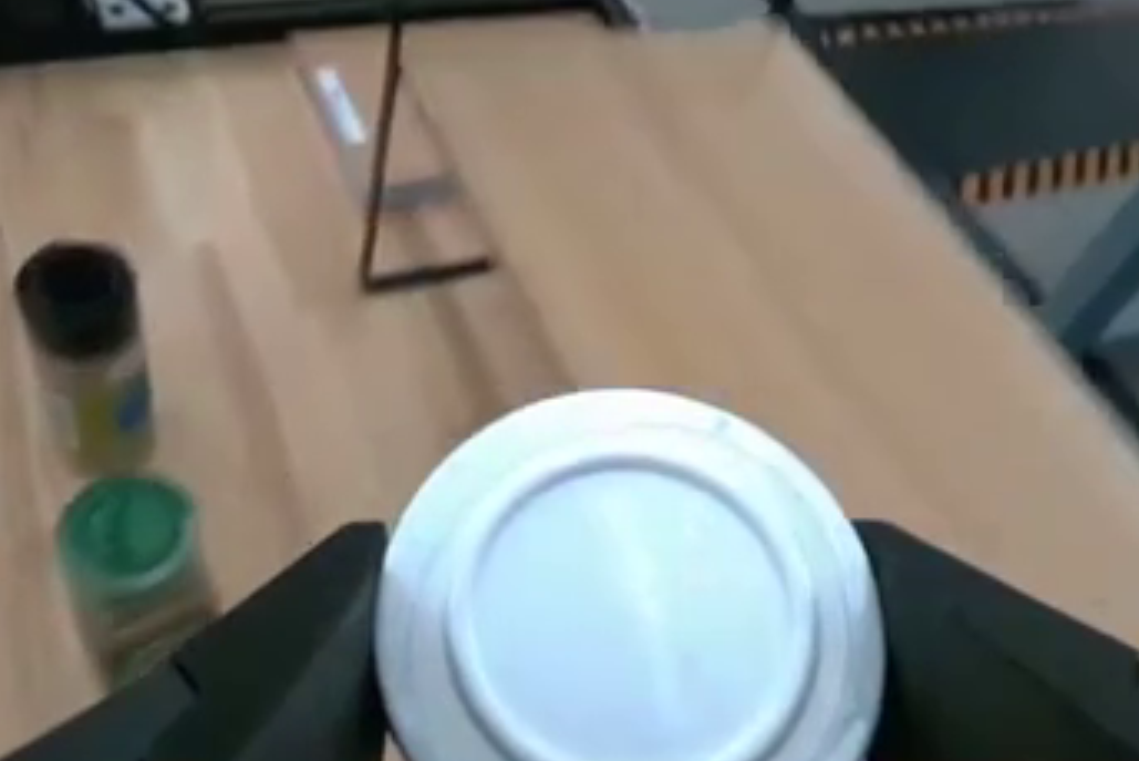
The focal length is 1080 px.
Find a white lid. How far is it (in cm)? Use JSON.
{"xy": [632, 646], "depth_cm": 9.0}
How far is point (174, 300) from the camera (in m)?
0.550
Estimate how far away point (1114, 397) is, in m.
1.813
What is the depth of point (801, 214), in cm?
44.3
